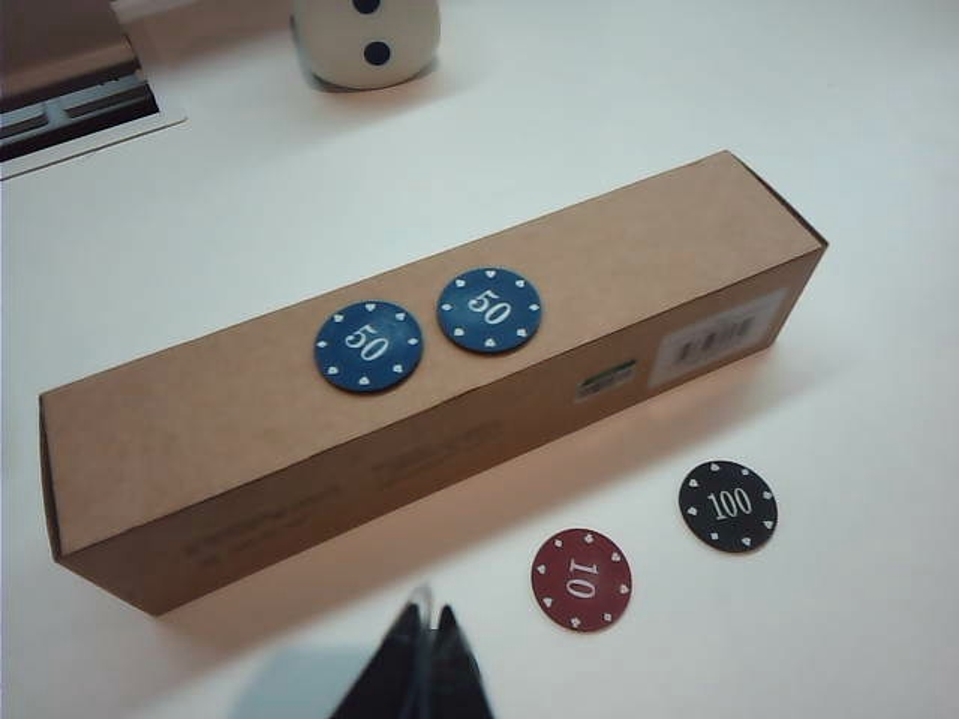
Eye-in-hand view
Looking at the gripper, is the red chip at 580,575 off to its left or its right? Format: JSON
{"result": "right"}

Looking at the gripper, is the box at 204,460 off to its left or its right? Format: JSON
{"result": "left"}

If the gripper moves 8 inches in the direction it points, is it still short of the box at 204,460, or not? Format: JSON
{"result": false}

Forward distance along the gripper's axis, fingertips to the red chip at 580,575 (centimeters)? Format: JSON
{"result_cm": 12.6}

